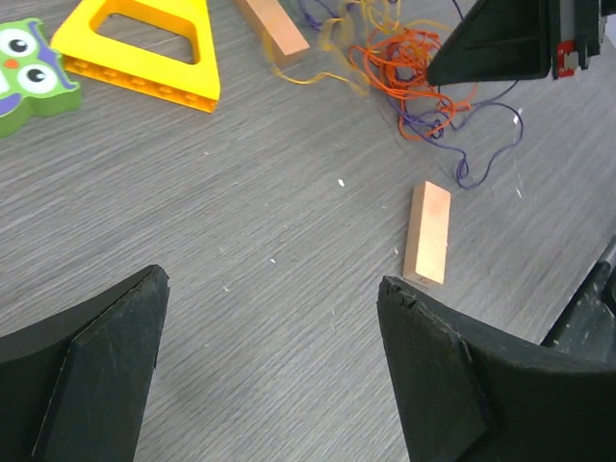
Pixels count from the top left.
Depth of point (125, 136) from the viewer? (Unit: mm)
around 235 millimeters

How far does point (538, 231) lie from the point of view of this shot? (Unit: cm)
around 37.8 centimeters

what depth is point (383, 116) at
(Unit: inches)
around 13.3 inches

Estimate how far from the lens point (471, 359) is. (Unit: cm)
around 8.0 centimeters

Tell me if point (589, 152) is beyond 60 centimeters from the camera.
no

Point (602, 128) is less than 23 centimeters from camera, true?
no

